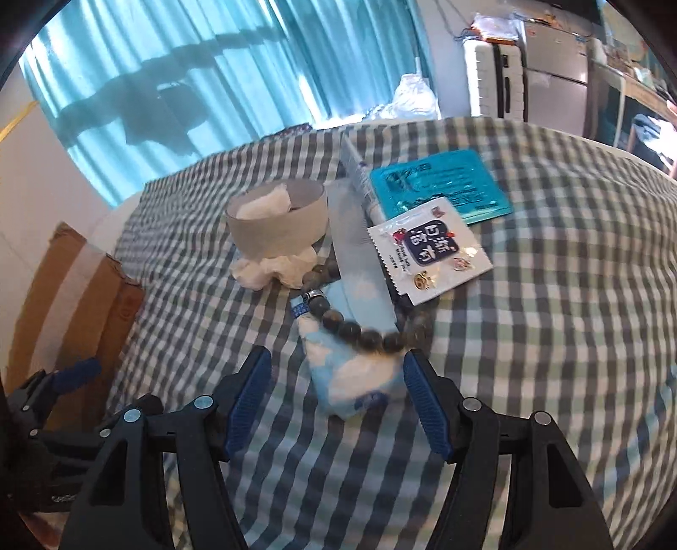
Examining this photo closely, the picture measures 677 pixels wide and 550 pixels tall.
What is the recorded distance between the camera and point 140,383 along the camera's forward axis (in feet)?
0.62

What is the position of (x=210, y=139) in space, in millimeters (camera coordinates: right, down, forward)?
(-576, -645, 939)

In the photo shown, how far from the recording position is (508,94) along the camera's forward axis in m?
0.85

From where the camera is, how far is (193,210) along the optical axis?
30.6cm

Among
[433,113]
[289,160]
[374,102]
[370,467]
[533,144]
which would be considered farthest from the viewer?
[374,102]

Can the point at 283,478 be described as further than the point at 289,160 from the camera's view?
No

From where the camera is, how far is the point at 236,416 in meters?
0.07

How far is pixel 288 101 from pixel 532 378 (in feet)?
6.31

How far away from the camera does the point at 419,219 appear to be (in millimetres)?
167

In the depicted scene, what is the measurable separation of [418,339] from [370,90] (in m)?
1.98

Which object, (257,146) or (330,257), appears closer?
(330,257)

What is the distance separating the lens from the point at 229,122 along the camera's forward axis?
39.99 inches

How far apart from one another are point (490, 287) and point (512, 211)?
0.07 metres

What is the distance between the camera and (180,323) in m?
0.22

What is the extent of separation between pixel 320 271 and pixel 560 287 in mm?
161

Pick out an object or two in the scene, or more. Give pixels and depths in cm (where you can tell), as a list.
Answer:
- bead bracelet (359, 334)
- pale blue tissue pack (350, 372): 12.1 cm
- checked cloth (549, 339): 11.0 cm

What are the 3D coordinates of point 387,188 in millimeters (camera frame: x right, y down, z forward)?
(36, -71, 184)

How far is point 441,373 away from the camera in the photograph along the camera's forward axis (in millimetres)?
123
